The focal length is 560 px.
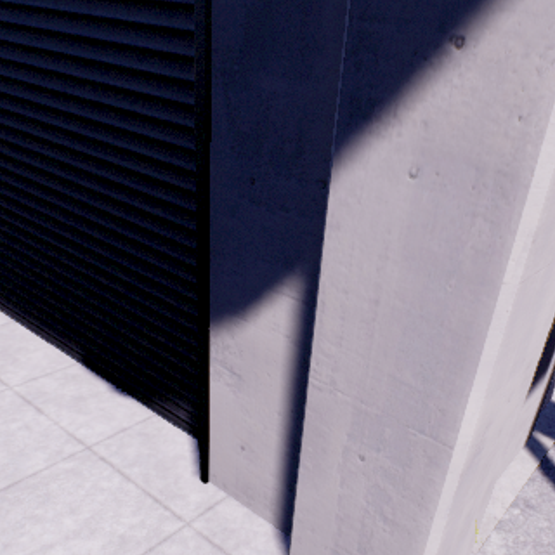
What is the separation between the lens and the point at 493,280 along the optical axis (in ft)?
7.20

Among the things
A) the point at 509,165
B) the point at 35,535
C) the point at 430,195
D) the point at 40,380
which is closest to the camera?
the point at 509,165

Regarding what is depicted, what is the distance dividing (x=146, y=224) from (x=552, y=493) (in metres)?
4.22

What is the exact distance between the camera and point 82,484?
4.30 metres

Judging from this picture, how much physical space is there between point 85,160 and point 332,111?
2735 mm

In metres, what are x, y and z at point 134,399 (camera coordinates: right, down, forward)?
(-1.36, 1.21, 5.41)

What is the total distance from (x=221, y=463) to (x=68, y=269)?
2.52 metres

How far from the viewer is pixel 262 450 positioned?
3822 mm

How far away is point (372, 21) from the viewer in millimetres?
2343

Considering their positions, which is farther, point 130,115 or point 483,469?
point 130,115

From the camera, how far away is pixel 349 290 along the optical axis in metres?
2.71

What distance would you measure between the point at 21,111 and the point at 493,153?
4490mm

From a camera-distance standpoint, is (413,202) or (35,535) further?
(35,535)

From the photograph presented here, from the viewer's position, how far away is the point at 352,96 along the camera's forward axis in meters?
2.47

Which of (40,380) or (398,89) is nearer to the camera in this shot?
(398,89)

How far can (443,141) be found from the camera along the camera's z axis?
223 cm

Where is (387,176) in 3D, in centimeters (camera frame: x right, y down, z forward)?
(48, -42, 243)

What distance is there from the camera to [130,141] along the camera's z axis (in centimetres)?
442

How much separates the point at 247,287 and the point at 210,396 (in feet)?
3.37

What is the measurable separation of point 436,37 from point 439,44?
28mm

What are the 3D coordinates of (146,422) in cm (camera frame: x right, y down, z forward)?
(-118, 135, 509)

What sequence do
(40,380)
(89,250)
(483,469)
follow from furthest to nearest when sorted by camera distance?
(40,380), (89,250), (483,469)

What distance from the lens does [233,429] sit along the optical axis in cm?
399
